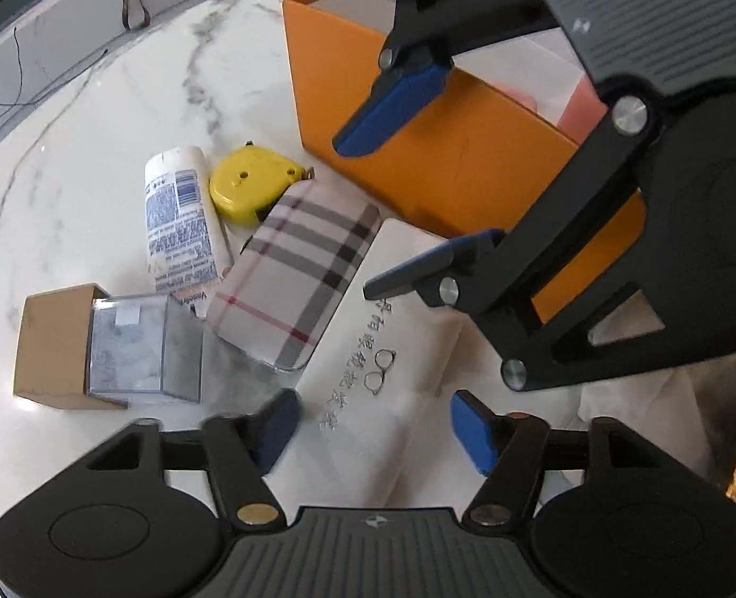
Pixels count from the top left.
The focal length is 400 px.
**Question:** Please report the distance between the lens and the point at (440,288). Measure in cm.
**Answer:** 10.4

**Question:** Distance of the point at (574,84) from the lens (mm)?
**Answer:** 307

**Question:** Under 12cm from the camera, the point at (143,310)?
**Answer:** No.

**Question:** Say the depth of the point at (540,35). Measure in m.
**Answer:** 0.320

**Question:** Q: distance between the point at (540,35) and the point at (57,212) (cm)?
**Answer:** 48.2

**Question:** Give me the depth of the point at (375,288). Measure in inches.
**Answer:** 5.2

